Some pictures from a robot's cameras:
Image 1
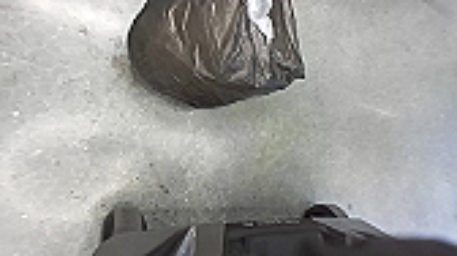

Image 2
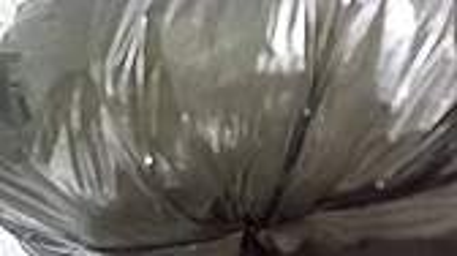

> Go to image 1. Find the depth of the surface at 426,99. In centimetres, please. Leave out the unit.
126.4
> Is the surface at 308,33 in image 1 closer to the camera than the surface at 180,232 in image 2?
no
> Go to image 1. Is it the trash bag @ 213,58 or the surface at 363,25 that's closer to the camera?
trash bag @ 213,58
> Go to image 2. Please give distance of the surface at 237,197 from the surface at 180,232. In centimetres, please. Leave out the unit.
4.7
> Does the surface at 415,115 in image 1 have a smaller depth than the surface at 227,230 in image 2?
no
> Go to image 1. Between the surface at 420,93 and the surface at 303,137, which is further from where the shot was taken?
surface at 420,93
